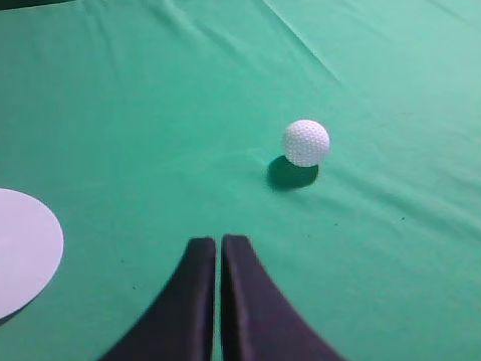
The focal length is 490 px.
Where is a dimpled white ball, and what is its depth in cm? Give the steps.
Pixel: (305, 140)
Edges: (282, 143), (328, 143)
Apparent size = 328 - 282 = 46 px
True size ~ 3.7 cm
Depth = focal length * true size / apparent size = 490 * 3.7 / 46 = 39.4 cm
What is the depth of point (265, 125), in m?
0.465
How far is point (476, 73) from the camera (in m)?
0.538
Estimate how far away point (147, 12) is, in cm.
64.4
